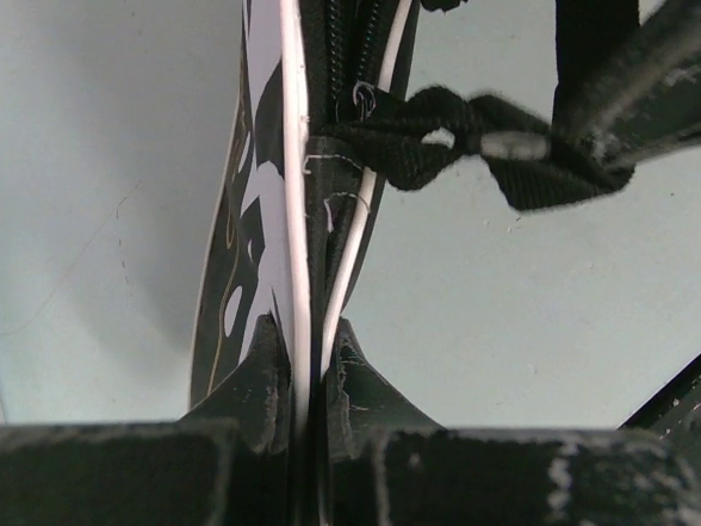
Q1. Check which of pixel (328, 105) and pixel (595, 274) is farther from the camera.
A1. pixel (595, 274)

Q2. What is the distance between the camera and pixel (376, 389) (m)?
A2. approximately 0.092m

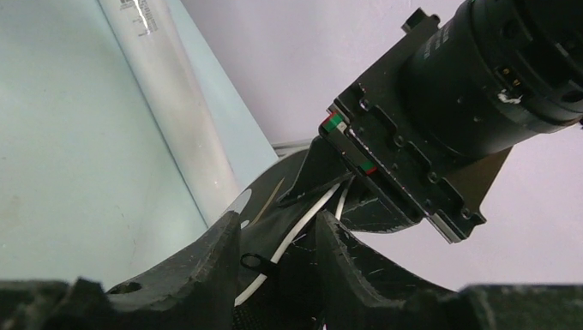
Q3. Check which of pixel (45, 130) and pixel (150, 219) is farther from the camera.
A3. pixel (150, 219)

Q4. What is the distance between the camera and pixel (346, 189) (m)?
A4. approximately 0.183m

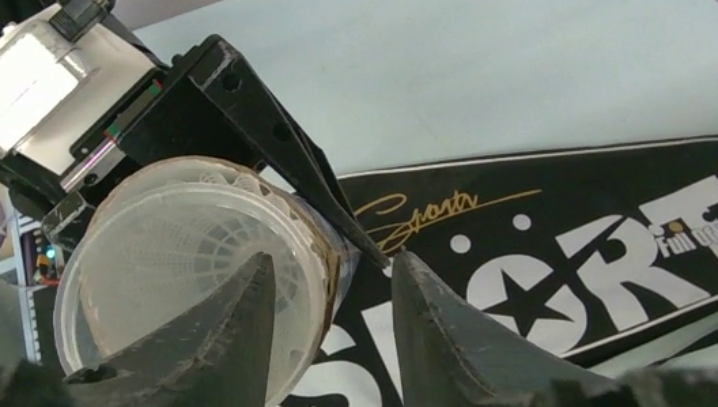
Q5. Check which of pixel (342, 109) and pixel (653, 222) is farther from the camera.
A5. pixel (342, 109)

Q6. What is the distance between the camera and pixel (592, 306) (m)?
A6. approximately 0.507m

